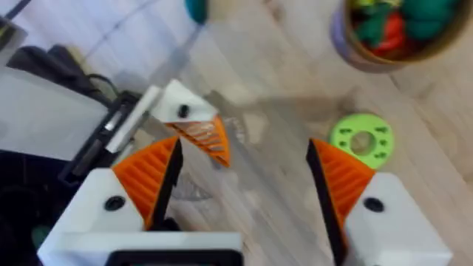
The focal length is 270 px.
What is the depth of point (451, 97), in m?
0.394
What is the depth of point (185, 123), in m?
0.262
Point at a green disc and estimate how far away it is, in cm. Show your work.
Position in the image: (358, 123)
Endpoints: (339, 121), (392, 152)
Apparent size = √((392 - 339)² + (152 - 121)²) = 61 px
Actual size ≈ 8.8 cm
Distance = focal length × actual size / apparent size = 270 × 8.8 / 61 = 39.0 cm
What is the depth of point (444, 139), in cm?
40.2
